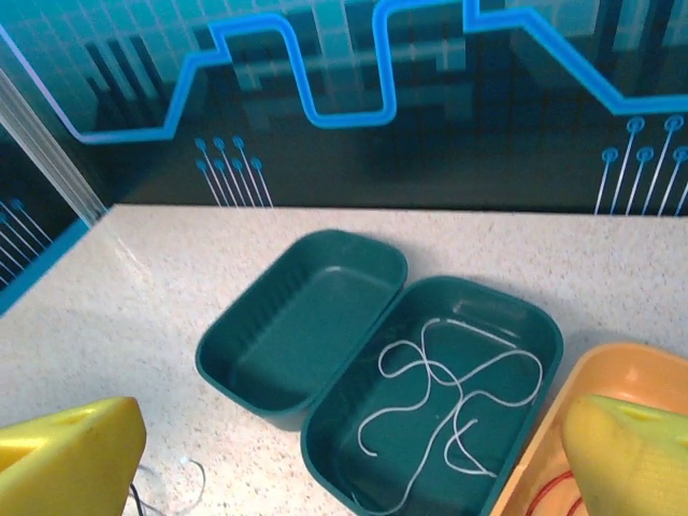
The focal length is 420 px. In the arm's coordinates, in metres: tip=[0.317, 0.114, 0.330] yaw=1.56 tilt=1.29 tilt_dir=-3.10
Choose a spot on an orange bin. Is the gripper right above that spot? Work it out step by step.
Orange bin: at (613, 371)
Spot straight below the gripper: below the picture
Offset right in the picture ~ 0.184 m
Offset up in the picture ~ 0.162 m
Picture right, in the arm's axes = (cos(yaw), sin(yaw)) = (cos(1.56), sin(1.56)) = (0.011, 1.000)
Picture up, in the arm's axes = (-sin(yaw), cos(yaw)) = (-1.000, 0.011)
Move = offset right * picture right + offset up * picture up = 0.184 * (0.011, 1.000) + 0.162 * (-1.000, 0.011) = (-0.160, 0.186) m
New position = tip + move = (0.317, 0.114) + (-0.160, 0.186) = (0.157, 0.300) m
Distance to move = sqrt((-0.160)**2 + 0.186**2) = 0.245 m
Lined up (within 0.02 m)? 0.245 >= 0.02, so no
